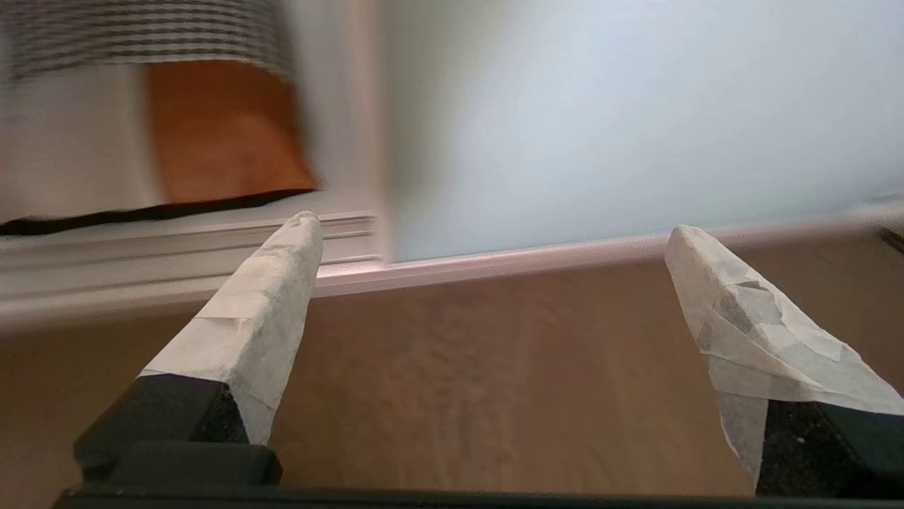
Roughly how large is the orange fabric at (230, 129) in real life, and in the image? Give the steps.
Physical span ≈ 18.3 cm
Endpoints: (223, 61), (238, 196)
Apparent span = sqrt((238 - 223)^2 + (196 - 61)^2) = 136 px
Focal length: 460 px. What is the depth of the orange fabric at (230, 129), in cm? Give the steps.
Distance = focal length * physical span / apparent span = 460 * 18.3 / 136 = 61.9 cm
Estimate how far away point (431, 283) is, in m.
0.754
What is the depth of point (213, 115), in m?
0.584
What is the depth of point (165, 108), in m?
0.575
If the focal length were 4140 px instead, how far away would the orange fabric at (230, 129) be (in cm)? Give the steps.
Distance = focal length * physical span / apparent span = 4140 * 18.3 / 136 = 557.1 cm
